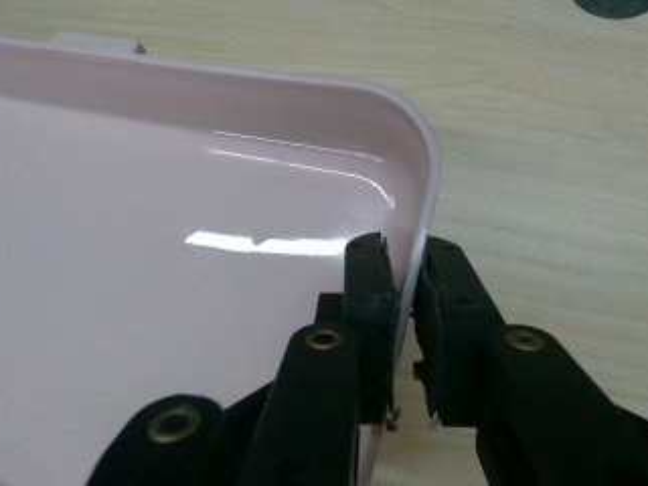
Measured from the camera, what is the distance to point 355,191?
166mm

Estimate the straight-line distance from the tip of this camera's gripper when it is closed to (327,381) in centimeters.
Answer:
5.3

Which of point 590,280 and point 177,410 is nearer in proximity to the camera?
point 177,410

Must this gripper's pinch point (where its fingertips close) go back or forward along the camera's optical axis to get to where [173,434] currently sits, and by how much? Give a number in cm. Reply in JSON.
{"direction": "back", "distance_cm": 5.3}

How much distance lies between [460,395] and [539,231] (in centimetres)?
14.4

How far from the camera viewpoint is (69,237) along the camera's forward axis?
18.6cm

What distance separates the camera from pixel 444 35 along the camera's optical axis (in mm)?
233

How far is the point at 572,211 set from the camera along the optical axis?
0.638 ft

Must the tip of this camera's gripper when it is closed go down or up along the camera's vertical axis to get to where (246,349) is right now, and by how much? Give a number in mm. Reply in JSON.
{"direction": "down", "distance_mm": 29}

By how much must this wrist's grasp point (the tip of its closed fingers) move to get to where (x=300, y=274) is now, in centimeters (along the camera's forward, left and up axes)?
(4.9, 2.7, -0.3)

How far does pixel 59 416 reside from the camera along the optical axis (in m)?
0.167

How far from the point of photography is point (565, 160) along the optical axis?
20.1 cm

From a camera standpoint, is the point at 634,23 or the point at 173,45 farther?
the point at 173,45

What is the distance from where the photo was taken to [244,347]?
0.156 metres

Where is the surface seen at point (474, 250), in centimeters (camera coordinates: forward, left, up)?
(20.0, -7.1, -0.3)

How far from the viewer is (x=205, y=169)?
0.591 ft

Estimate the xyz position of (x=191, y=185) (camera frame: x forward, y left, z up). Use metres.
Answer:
(0.180, 0.052, 0.023)

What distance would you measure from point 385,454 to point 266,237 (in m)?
0.107

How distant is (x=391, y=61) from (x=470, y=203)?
0.091 meters

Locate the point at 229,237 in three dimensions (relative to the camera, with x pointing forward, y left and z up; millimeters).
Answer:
(171, 35, 2)

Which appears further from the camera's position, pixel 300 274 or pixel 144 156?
pixel 144 156

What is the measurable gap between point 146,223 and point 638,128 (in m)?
0.226

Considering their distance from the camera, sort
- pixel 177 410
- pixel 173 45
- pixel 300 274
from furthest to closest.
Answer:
pixel 173 45
pixel 300 274
pixel 177 410

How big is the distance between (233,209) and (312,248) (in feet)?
0.118

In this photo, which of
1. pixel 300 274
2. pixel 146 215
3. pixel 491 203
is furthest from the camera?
pixel 491 203

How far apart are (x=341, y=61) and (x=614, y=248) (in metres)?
0.168

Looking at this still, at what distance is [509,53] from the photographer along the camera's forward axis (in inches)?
8.72
